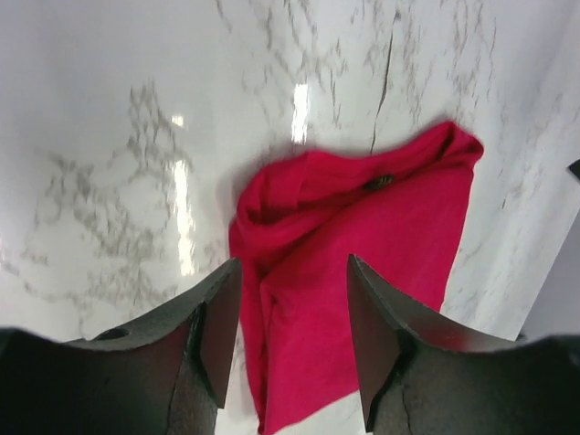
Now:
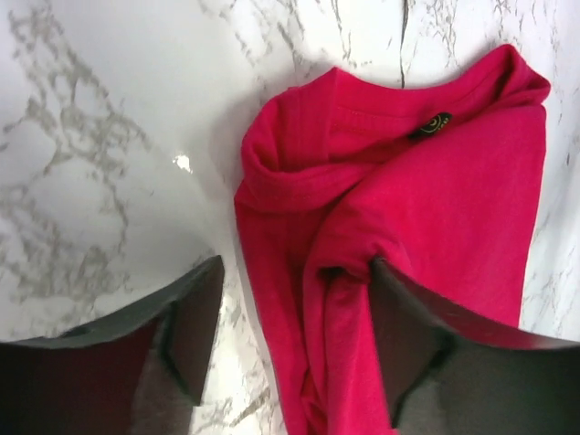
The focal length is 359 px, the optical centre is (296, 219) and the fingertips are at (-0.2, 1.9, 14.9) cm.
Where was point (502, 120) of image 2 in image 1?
[435, 179]
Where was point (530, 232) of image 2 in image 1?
[451, 256]
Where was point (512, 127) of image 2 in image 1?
[443, 185]
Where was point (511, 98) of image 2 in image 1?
[450, 158]
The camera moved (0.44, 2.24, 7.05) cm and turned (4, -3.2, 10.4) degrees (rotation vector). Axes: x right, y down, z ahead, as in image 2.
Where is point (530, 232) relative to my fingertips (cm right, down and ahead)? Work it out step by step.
Same point in image 1: (451, 256)
Lens distortion: small
Corrected for the turn = (451, 256) rotated by (-4, 3.2, -10.4) degrees = (483, 251)
Parallax in x = 483 - 530 = -47 px
Pixels from centre = 483 - 296 = 187 px
Depth = (focal length × move right - pixels from centre × move ahead) / parallax = (359 × 0.44 - 187 × 7.05) / (-47) = (157.96 - 1318.35) / (-47) = -1160.39 / (-47) = 24.7 cm
Right of the camera ≈ 16.3 cm
Down from the camera ≈ 0.9 cm
Offset = (right, down, depth) - fingertips = (16.3, 0.9, 24.7) - (-0.2, 1.9, 14.9) = (16.5, -1.0, 9.8) cm
Is that point where the fingertips would close? no
